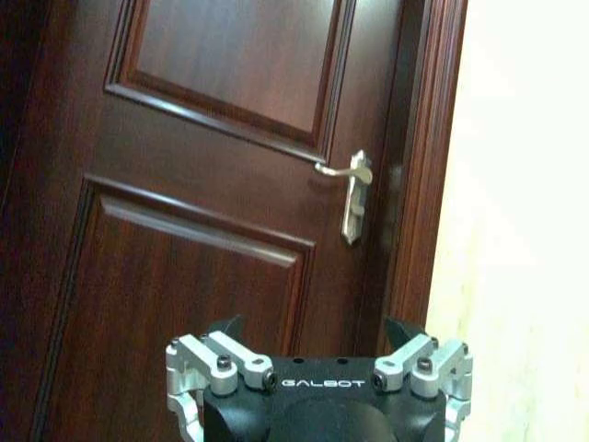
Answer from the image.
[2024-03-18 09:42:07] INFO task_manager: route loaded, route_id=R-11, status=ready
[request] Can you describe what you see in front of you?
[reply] I see a dark reddish-brown wooden door with a metal handle, set in a wooden frame beside a pale wall, with my gripper at the bottom of the view.
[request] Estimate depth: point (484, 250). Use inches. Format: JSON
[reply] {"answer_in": 22.6}
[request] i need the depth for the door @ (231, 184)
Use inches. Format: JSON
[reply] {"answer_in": 23.5}
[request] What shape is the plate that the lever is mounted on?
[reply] It is a long, narrow plate with a pointed lower end.
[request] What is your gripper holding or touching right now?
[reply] Nothing.
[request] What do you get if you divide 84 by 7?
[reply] 84 divided by 7 is 12.
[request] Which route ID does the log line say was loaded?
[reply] The loaded route ID is R-11.
